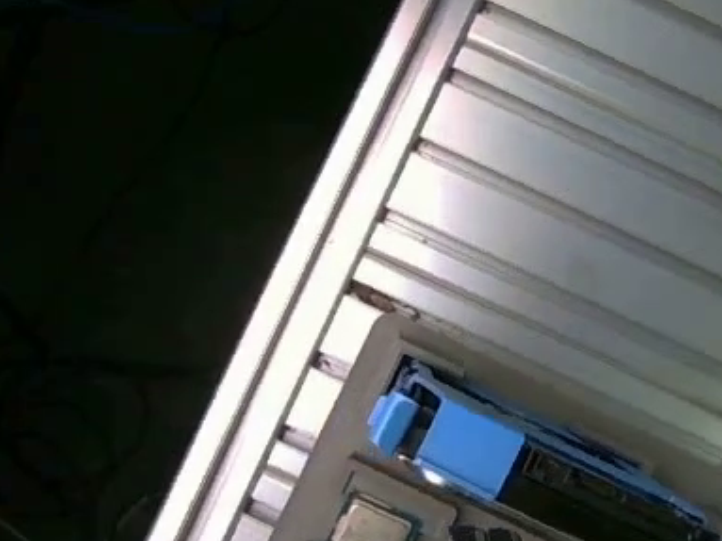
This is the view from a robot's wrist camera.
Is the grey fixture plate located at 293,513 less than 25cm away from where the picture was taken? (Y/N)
N
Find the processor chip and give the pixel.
368,540
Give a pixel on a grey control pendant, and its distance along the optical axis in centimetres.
not found
